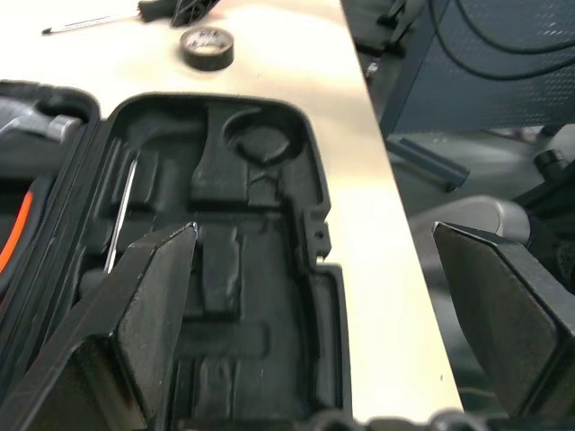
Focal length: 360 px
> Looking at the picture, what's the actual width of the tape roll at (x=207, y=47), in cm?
4.5 centimeters
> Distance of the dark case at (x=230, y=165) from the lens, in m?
0.225 meters
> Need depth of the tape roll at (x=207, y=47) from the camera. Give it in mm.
306 millimeters
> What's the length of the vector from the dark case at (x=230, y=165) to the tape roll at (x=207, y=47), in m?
0.145 meters
